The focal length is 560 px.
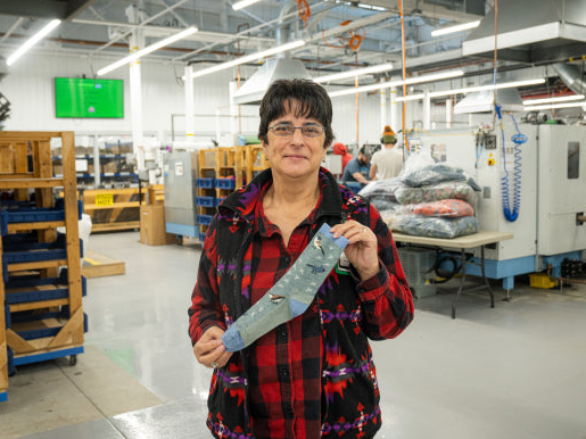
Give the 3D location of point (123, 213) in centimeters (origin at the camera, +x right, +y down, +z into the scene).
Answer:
(-375, -14, 1238)

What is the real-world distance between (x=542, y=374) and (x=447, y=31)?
639cm

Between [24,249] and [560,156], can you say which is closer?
[24,249]

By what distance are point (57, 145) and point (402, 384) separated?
40.9 feet

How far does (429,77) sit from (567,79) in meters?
4.30

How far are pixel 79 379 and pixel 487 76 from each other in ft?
60.1

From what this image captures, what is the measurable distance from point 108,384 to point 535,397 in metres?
2.70

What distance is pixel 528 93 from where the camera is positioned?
20.6 meters

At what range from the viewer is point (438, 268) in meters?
5.87

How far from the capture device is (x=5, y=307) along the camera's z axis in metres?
3.36

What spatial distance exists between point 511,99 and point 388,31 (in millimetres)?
4475

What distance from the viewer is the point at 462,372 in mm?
3780

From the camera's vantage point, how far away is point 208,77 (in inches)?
756

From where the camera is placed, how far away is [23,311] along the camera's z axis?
416 cm

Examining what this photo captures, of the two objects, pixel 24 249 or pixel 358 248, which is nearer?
pixel 358 248

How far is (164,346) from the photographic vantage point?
450 centimetres

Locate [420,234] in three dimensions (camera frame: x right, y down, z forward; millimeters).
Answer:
(1198, 145, 5232)

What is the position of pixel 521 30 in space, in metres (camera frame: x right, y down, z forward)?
(2.29, -1.90, 5.57)

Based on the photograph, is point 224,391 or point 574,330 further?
point 574,330

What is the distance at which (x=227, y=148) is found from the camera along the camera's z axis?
357 inches

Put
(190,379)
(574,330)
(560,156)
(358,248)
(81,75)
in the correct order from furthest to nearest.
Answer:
(81,75) > (560,156) > (574,330) > (190,379) > (358,248)

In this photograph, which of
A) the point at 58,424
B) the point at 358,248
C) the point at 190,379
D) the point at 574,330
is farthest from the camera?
the point at 574,330

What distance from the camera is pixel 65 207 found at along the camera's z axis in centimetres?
385
